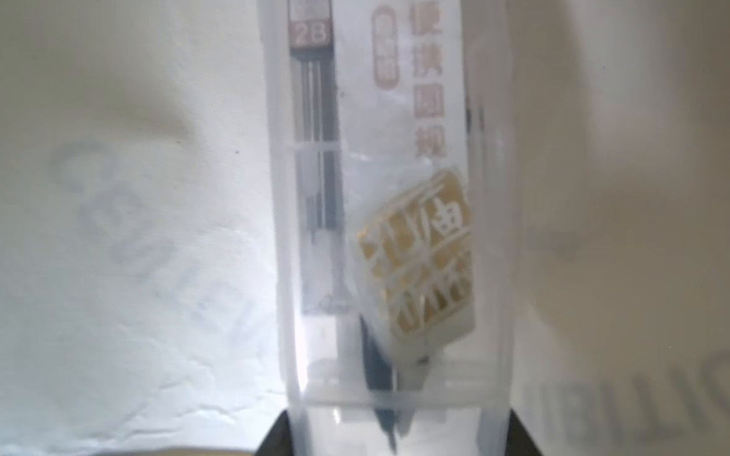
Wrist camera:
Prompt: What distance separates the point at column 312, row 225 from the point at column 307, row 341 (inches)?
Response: Around 0.8 inches, point to point.

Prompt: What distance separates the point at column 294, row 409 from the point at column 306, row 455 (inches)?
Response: Around 0.4 inches, point to point.

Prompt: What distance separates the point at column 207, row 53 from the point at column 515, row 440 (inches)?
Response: Around 4.3 inches, point to point.

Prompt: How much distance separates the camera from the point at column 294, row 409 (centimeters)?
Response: 8.5 centimeters, roughly.

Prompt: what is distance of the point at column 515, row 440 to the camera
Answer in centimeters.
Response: It's 8.3 centimeters away.

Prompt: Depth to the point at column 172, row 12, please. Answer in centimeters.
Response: Around 10.5 centimeters.

